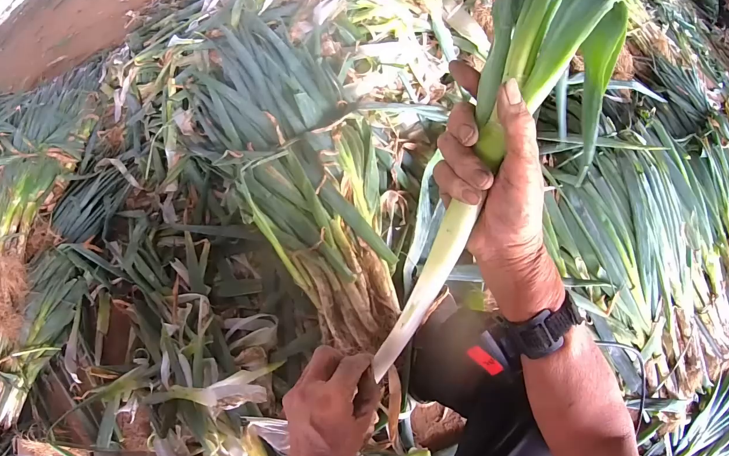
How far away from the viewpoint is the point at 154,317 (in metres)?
0.780

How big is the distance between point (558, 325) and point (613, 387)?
3.86 inches

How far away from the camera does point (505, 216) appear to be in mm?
233

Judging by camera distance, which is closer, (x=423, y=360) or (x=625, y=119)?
(x=423, y=360)

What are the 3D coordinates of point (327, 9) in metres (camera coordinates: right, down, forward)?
(-0.075, -0.604, 0.849)

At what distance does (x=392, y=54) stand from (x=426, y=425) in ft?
2.996

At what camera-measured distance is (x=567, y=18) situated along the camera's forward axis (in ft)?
0.620

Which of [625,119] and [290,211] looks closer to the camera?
[290,211]

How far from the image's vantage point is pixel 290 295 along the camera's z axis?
82.1cm

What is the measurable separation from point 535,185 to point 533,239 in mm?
42

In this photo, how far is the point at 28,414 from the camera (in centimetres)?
64.5

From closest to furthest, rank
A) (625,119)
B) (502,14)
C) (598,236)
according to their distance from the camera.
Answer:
(502,14), (598,236), (625,119)

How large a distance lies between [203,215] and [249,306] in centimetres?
29.2

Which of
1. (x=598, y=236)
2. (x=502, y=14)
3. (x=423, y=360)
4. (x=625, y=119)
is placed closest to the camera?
(x=502, y=14)

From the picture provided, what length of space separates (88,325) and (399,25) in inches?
50.45

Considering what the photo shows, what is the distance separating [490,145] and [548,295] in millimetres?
117

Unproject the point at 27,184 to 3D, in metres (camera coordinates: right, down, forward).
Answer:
(-1.183, -0.196, 0.845)

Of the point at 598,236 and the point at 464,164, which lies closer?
the point at 464,164

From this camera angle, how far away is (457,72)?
26.0 cm

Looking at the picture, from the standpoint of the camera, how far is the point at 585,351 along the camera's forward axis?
24.2 centimetres

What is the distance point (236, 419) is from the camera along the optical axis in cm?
60.1

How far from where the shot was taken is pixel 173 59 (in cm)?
104.9

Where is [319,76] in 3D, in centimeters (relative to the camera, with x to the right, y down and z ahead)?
(-10.4, -39.3, 86.3)
